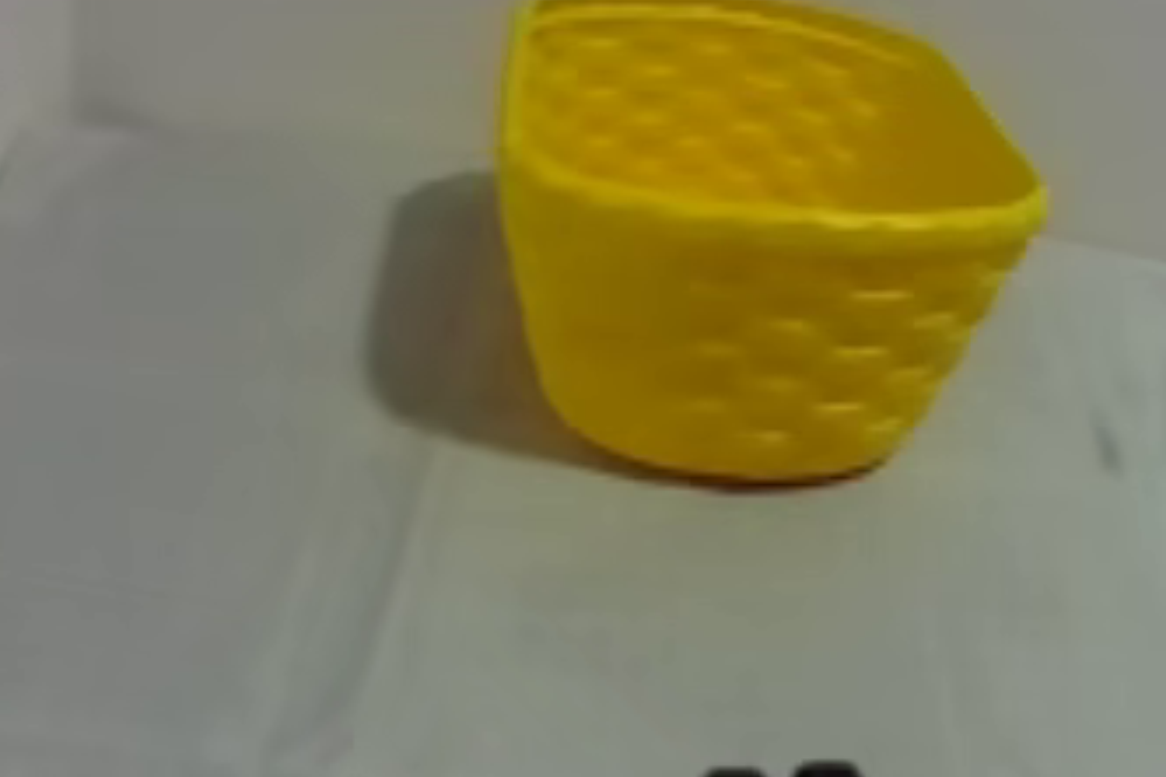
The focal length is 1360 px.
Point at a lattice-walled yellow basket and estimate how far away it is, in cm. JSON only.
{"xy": [716, 222], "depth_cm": 40.2}
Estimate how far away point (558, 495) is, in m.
0.465
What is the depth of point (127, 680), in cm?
36.6
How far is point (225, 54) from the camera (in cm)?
64.2
